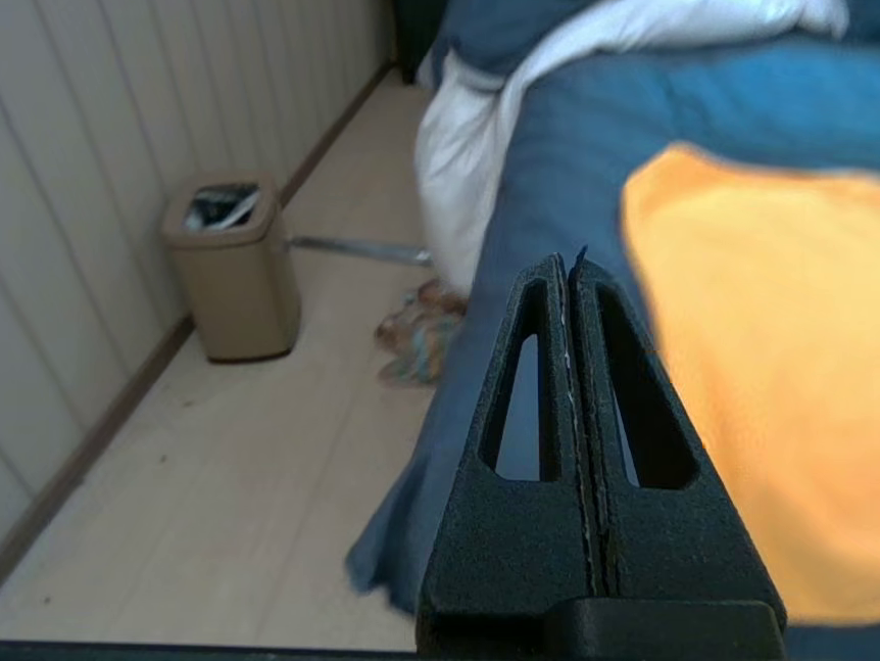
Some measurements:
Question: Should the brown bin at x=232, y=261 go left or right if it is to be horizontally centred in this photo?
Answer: Right.

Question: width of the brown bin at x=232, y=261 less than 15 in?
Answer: Yep.

